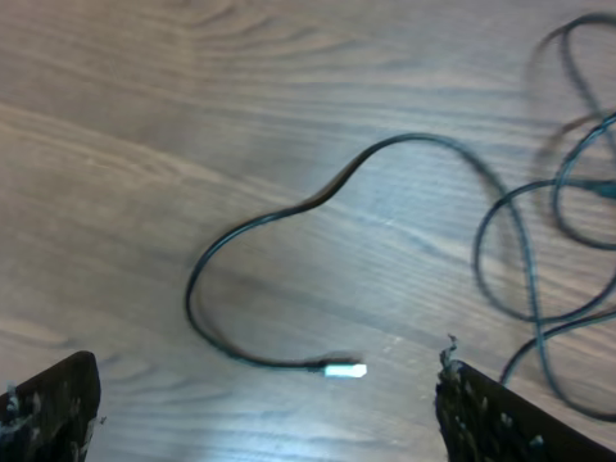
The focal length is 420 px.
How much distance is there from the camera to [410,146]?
319 millimetres

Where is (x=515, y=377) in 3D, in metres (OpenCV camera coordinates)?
(0.156, 0.111, 0.326)

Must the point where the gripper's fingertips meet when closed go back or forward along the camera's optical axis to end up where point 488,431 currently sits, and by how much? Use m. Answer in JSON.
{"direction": "back", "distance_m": 0.017}

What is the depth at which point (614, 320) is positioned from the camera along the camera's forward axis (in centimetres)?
32.6

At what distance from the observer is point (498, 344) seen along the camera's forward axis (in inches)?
12.79

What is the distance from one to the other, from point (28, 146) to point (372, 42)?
0.913 feet

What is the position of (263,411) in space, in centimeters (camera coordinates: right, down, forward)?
(-3.5, 14.0, 32.2)

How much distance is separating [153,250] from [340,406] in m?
0.19

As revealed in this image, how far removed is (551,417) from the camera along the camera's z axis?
0.07 m

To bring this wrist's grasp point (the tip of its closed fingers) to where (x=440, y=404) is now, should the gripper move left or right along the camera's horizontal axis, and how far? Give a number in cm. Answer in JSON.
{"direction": "right", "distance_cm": 3.9}

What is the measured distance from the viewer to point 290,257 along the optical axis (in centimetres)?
31.9

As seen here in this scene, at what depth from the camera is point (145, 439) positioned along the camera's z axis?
320 mm

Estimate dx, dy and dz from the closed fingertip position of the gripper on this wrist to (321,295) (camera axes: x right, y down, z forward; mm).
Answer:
(18, 16, 225)

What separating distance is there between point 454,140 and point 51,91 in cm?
31.2

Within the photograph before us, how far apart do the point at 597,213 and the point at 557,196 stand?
0.103ft

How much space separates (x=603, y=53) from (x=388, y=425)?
12.56 inches

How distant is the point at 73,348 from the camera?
31.6 cm

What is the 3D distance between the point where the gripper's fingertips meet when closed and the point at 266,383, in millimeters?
243

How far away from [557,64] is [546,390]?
0.24 m

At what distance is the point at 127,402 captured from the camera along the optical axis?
31.9 centimetres

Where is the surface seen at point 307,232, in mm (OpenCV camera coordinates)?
(-1, 1, 318)

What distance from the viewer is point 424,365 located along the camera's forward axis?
1.063 feet
